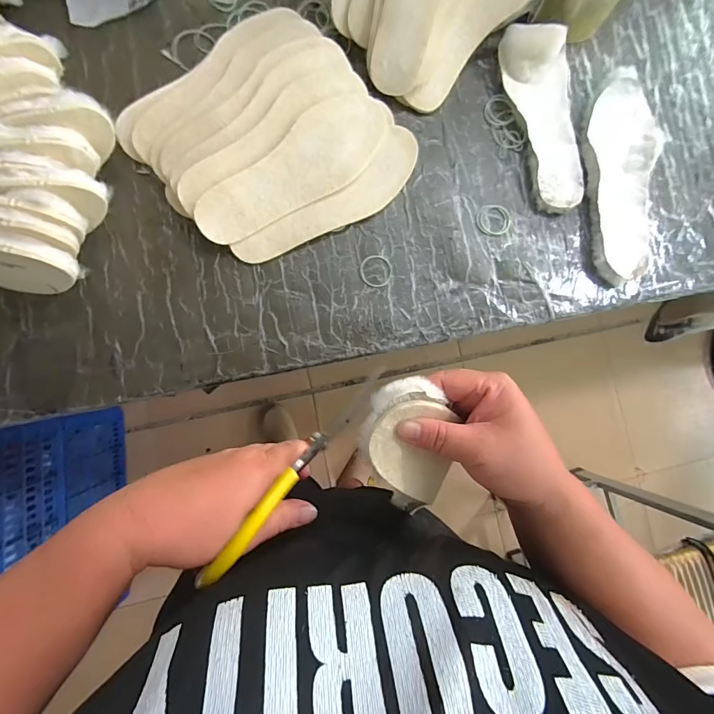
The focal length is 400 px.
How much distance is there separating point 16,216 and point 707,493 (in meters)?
2.013

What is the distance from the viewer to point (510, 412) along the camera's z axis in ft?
0.831

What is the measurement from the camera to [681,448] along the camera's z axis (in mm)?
1459

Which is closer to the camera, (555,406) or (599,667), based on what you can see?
(599,667)

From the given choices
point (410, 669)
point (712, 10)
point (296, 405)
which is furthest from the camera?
point (296, 405)

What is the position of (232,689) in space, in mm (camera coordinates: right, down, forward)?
(-56, 149, 178)

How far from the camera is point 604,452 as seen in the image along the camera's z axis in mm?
1355

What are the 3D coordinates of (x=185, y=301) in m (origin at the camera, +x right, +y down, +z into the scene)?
(-0.214, -0.069, 0.494)

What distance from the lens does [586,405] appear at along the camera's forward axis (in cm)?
139.4

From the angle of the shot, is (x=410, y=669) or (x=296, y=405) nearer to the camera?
(x=410, y=669)

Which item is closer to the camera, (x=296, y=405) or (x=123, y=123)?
(x=123, y=123)

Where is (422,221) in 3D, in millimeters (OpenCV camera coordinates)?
(87, -180, 527)

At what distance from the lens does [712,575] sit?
0.729 meters

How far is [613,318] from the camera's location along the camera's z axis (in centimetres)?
132.5

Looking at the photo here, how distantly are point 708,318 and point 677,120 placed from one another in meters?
0.522

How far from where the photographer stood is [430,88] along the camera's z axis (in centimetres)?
52.4

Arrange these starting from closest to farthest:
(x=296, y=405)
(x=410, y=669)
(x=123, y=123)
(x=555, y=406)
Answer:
(x=410, y=669) < (x=123, y=123) < (x=296, y=405) < (x=555, y=406)

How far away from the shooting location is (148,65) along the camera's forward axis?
1.685 feet

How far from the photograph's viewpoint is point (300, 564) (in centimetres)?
23.9

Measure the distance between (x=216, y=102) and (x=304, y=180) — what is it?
139mm

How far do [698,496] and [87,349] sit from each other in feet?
6.309

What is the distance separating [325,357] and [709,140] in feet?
2.042

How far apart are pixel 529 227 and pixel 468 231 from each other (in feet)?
0.282
